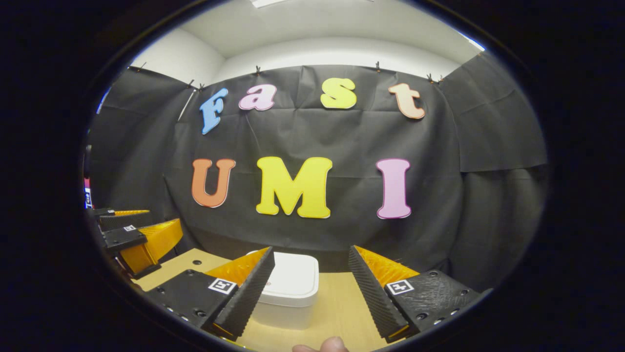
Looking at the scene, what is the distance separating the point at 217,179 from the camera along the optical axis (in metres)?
0.726

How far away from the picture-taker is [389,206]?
619 millimetres

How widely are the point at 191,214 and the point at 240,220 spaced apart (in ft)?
1.238

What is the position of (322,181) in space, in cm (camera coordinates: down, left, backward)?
(-0.1, -3.9, -68.8)

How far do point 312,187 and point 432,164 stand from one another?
0.602m

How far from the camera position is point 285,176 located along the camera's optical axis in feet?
2.315

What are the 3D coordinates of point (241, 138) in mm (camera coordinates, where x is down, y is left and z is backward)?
(-266, 386, -745)

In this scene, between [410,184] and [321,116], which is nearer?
[410,184]

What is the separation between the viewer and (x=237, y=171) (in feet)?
2.376

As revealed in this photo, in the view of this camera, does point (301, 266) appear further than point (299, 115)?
No

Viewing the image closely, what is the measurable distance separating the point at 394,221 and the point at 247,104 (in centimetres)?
105.2

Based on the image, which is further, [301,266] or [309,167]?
[309,167]

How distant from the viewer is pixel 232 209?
699 millimetres

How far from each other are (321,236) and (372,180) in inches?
14.38

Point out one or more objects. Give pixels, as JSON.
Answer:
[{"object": "light wooden table", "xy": [337, 308]}]

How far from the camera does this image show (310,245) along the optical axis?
66.2cm

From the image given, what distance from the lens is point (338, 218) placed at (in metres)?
0.663

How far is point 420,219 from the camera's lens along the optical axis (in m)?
0.600
